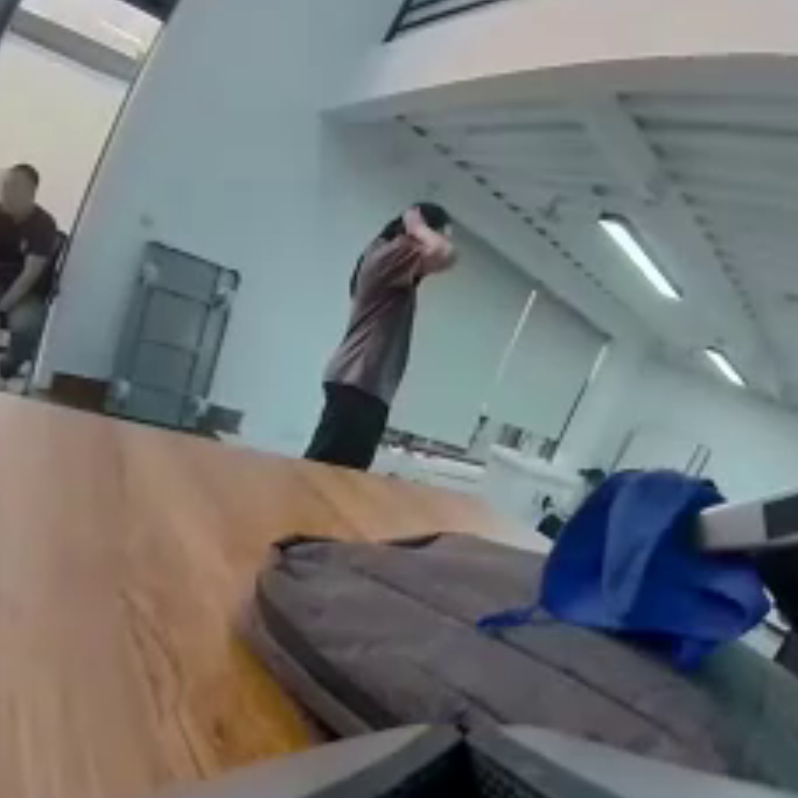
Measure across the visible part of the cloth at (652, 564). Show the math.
True size ≈ 12.4 cm
Opposite edges: (553, 541), (764, 590)
Size in pixels = √((764 − 553)² + (590 − 541)²) = 217 px
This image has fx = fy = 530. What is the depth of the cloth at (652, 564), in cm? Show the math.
Distance from the camera = focal length × true size ÷ size in pixels = 530 × 12.4 ÷ 217 = 30.3 cm
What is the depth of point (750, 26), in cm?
135.1
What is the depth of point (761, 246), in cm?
302.3
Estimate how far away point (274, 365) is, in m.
3.79
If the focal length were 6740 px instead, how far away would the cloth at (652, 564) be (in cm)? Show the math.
Distance from the camera = focal length × true size ÷ size in pixels = 6740 × 12.4 ÷ 217 = 385.1 cm
